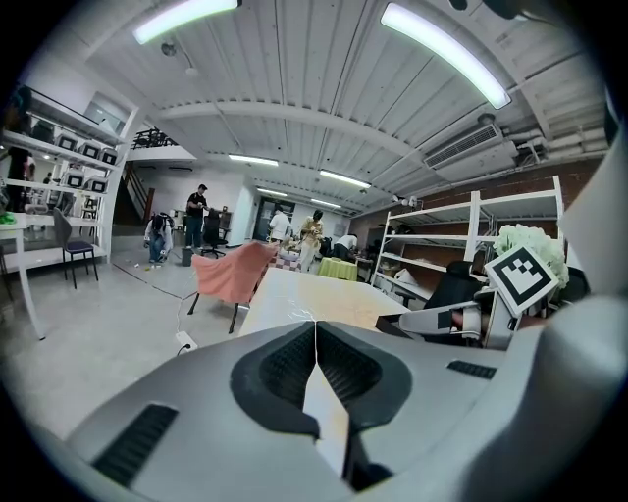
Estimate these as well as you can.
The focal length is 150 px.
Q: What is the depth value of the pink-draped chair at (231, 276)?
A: 1.12m
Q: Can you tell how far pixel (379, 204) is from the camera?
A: 4.83m
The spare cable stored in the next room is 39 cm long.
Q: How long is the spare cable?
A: 39 cm
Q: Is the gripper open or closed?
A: The gripper is closed, with its fingertips touching.
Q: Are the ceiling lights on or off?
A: The ceiling lights are on.
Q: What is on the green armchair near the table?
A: The armchair near the table is pink, not green.
